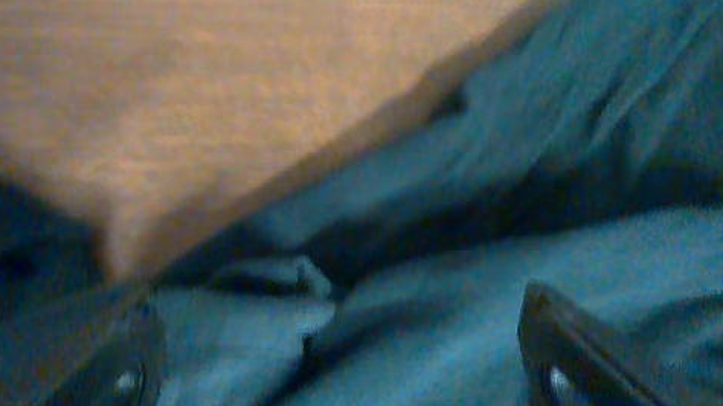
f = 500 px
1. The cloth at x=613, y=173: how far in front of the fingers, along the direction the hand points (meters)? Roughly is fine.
approx. 0.14 m
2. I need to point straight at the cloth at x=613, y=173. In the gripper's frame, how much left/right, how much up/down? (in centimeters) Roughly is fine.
right by 13 cm and down by 5 cm
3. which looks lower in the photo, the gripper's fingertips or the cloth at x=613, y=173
the gripper's fingertips
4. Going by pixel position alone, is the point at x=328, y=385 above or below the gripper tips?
below
